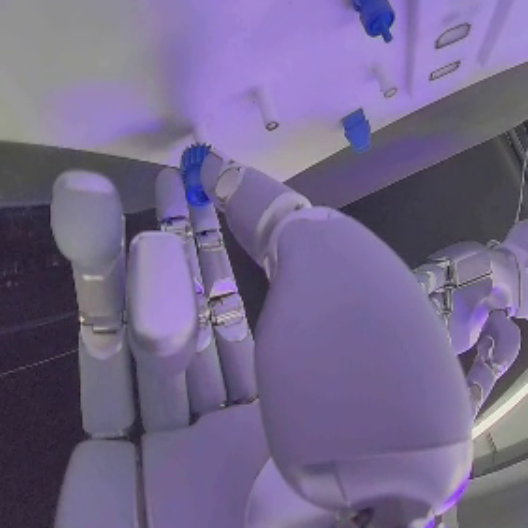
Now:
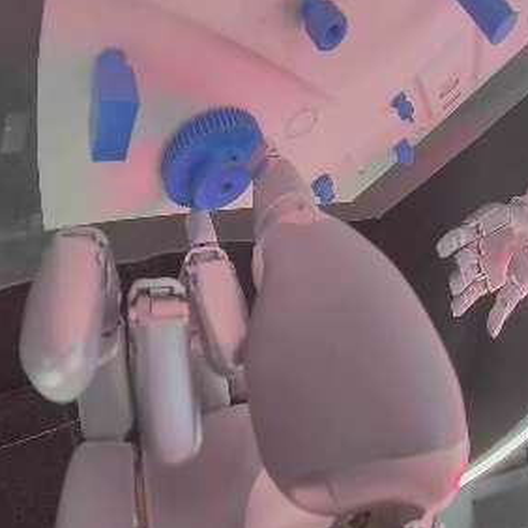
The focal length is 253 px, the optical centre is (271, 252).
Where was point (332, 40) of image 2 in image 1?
moved
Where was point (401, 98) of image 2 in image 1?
out of view
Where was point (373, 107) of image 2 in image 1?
out of view
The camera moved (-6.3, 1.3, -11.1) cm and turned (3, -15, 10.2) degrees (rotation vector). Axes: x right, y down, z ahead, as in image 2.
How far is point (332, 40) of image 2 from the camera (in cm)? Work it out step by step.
In image 1: it moved, so can't triangulate
Estimated depth ≈ 7.7 cm
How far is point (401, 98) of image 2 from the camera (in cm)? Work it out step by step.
In image 1: out of view, so can't triangulate
Estimated depth ≈ 18.4 cm
